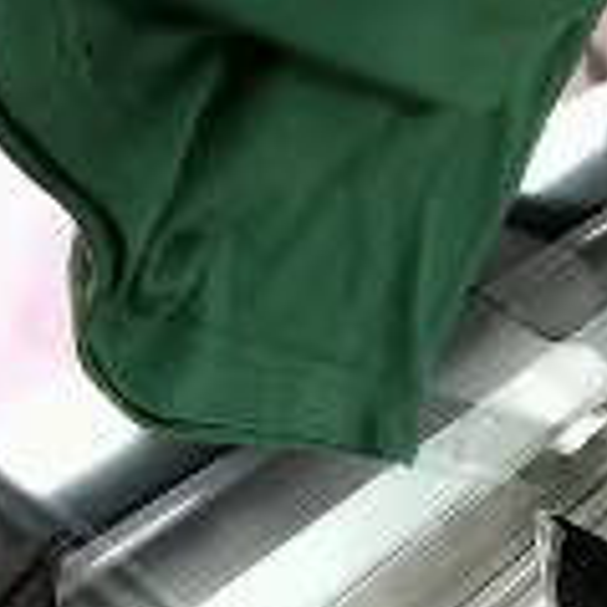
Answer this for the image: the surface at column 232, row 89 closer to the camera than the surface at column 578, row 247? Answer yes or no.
yes

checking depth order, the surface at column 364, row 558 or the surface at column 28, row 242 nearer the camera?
the surface at column 28, row 242

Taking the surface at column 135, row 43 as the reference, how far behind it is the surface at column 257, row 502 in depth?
0.087 meters

